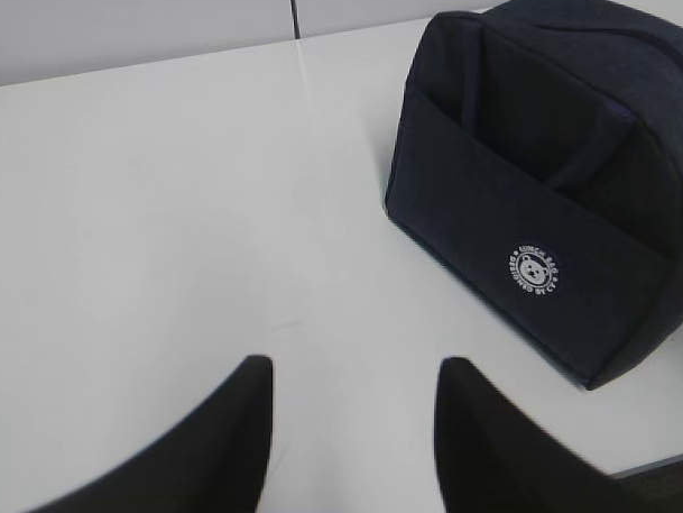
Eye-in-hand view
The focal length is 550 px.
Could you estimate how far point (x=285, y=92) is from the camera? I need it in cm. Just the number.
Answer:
62.1
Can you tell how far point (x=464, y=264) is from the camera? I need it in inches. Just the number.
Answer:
16.1
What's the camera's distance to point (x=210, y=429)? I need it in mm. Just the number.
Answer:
86
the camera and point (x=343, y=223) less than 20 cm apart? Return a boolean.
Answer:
false
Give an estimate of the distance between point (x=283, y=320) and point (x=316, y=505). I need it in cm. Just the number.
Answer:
13.3
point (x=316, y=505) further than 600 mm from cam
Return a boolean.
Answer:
false
